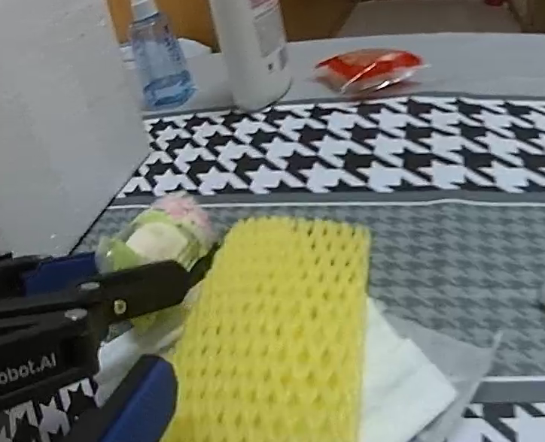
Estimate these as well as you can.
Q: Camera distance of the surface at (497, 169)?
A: 23.9 cm
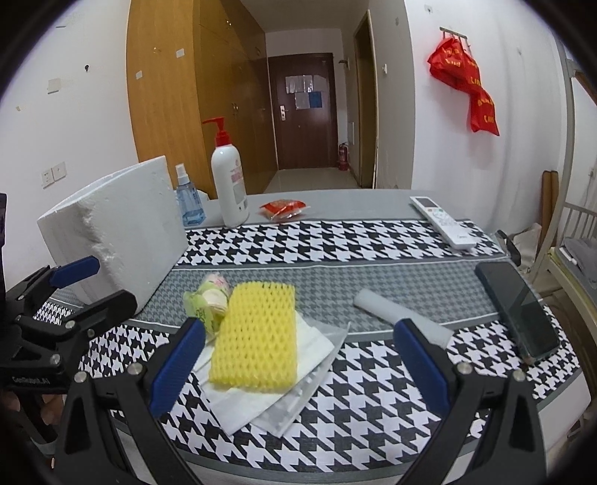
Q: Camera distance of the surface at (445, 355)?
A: 7.1 cm
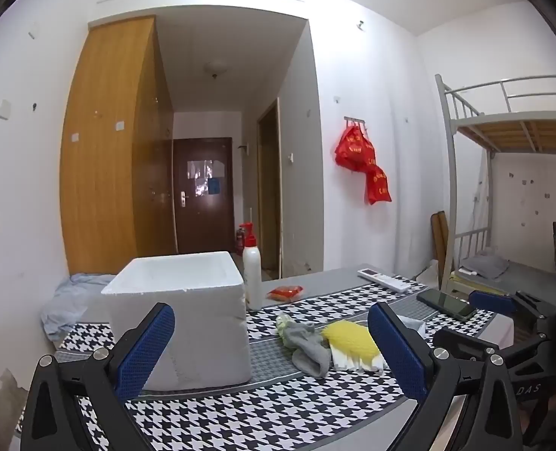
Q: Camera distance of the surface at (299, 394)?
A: 25.4 cm
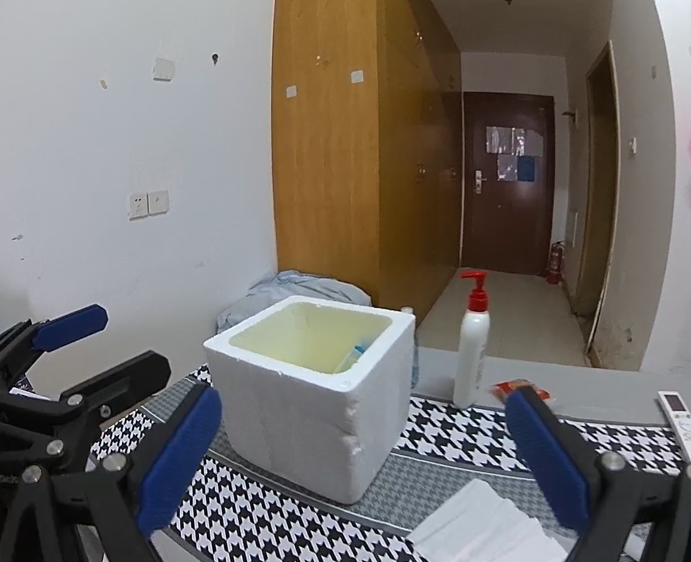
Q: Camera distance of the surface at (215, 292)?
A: 147.9 cm
